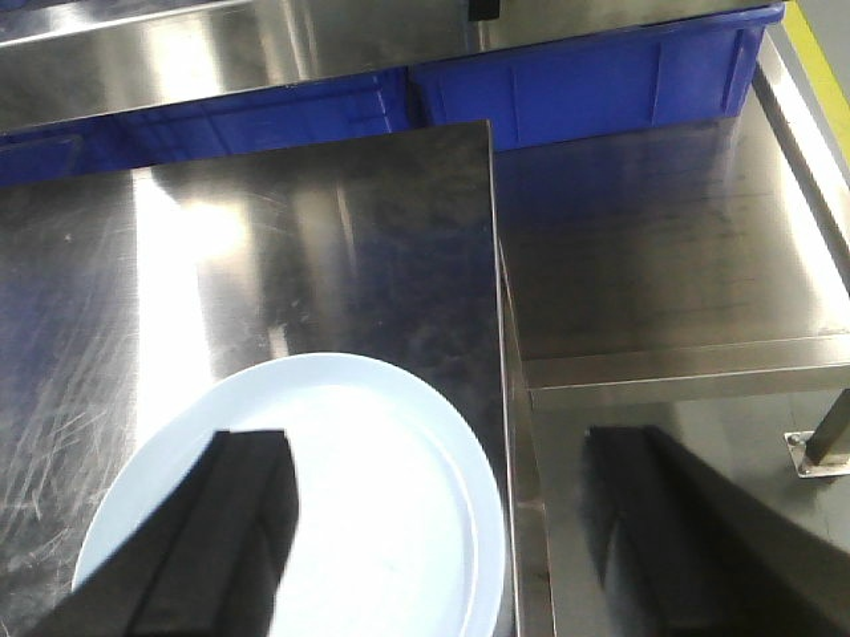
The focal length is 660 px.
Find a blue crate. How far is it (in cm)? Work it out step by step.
Position in the image: (680, 72)
Opposite edges: (425, 115), (755, 59)
Size in pixels = sqrt((755 - 425)^2 + (115 - 59)^2) = 335 px
Real size: about 45.6 cm
Depth = focal length * real size / size in pixels = 660 * 45.6 / 335 = 89.8 cm
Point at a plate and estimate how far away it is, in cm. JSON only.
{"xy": [396, 556], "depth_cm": 27.8}
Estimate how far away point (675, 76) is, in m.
0.927
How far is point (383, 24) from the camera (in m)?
0.391
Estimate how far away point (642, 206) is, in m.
0.918
